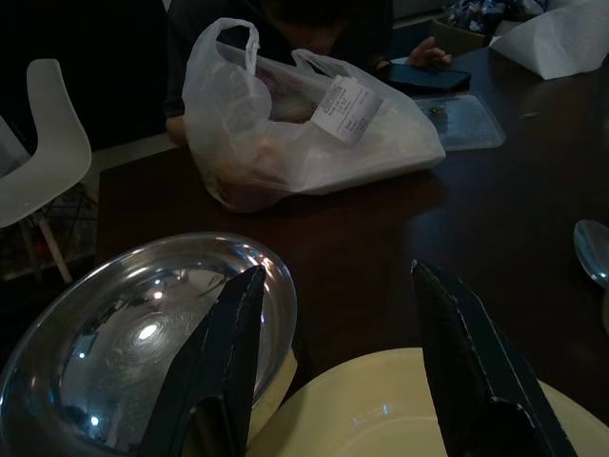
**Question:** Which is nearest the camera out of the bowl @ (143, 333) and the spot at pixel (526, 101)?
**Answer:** the bowl @ (143, 333)

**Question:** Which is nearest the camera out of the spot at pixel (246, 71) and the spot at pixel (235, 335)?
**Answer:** the spot at pixel (235, 335)

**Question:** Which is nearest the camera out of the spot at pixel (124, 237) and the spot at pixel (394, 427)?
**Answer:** the spot at pixel (394, 427)

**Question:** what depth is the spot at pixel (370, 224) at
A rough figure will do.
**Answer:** 15in

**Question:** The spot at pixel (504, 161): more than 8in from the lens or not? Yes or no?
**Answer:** yes

